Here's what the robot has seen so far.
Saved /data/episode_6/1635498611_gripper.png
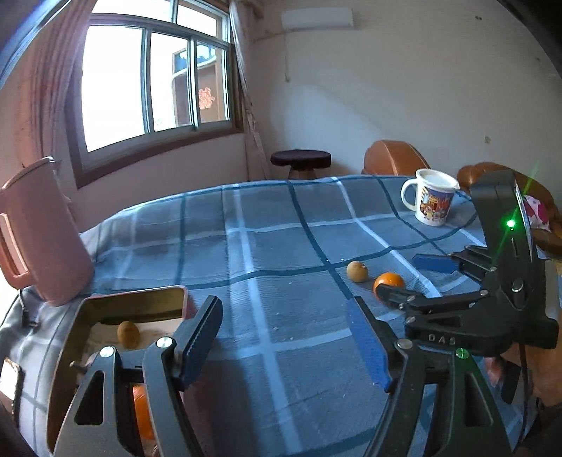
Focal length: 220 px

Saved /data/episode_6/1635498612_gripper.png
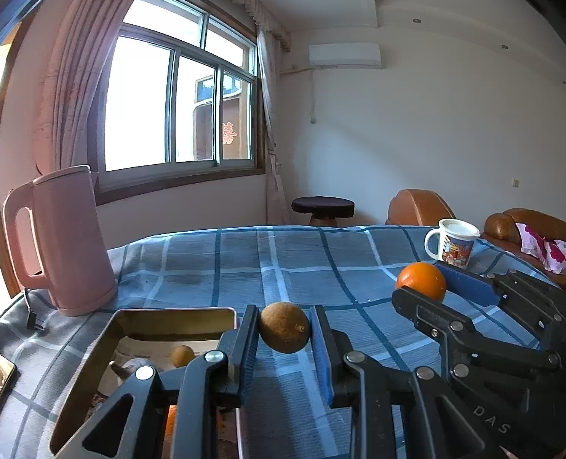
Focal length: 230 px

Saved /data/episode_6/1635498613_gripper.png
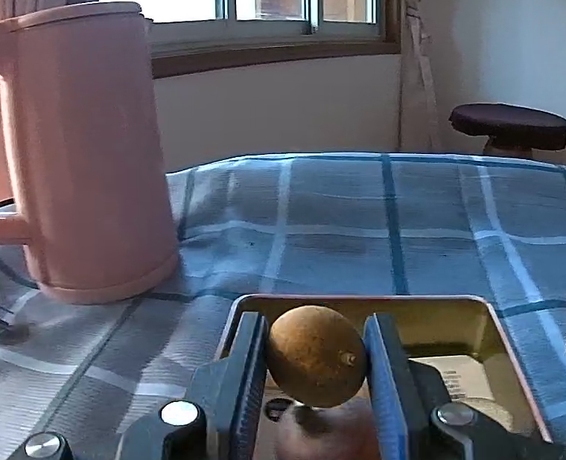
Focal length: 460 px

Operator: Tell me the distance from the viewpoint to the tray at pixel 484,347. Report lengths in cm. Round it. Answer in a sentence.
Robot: The tray at pixel 484,347 lies at roughly 25 cm from the camera.
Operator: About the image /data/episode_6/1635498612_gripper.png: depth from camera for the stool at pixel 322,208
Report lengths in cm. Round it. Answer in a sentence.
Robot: The camera is separated from the stool at pixel 322,208 by 215 cm.
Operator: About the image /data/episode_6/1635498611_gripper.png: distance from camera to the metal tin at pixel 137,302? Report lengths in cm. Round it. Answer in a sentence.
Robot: The camera sees the metal tin at pixel 137,302 at a depth of 19 cm.
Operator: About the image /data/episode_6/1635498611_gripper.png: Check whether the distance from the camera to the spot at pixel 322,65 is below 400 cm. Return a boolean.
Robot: True
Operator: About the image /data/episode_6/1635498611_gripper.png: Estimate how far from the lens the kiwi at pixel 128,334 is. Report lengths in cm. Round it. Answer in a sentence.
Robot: From where the picture was taken, the kiwi at pixel 128,334 is about 16 cm away.
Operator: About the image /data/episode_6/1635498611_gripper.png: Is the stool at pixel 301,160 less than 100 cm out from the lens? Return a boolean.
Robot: False
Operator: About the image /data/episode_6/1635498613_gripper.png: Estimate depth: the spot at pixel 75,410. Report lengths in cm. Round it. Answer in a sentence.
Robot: From the lens, the spot at pixel 75,410 is about 23 cm away.
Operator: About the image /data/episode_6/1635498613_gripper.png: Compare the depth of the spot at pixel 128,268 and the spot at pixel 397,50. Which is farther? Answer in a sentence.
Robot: Between the spot at pixel 128,268 and the spot at pixel 397,50, the more distant from the lens is the spot at pixel 397,50.
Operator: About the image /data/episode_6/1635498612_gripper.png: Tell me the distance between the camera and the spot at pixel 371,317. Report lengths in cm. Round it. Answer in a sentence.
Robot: The photo places the spot at pixel 371,317 at a depth of 28 cm.
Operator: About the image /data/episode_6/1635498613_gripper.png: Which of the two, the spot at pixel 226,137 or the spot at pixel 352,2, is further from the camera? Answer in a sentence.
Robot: In terms of distance to the camera, between the spot at pixel 226,137 and the spot at pixel 352,2 the larger belongs to the spot at pixel 352,2.
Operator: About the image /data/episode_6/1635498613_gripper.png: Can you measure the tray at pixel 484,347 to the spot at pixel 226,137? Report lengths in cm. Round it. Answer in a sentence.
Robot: The estimated distance from the spot at pixel 226,137 to the tray at pixel 484,347 is 131 cm.
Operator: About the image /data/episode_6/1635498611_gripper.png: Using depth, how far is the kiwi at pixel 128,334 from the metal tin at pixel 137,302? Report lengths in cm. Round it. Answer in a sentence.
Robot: In the real scene, the kiwi at pixel 128,334 and the metal tin at pixel 137,302 are separated by 4 cm, point to point.
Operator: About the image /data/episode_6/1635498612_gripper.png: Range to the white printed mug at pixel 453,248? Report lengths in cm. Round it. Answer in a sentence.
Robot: The range from the camera to the white printed mug at pixel 453,248 is 38 cm.
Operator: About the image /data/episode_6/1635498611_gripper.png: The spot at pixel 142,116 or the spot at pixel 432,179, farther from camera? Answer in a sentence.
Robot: From the camera's viewpoint, the farther of the spot at pixel 142,116 and the spot at pixel 432,179 is the spot at pixel 142,116.
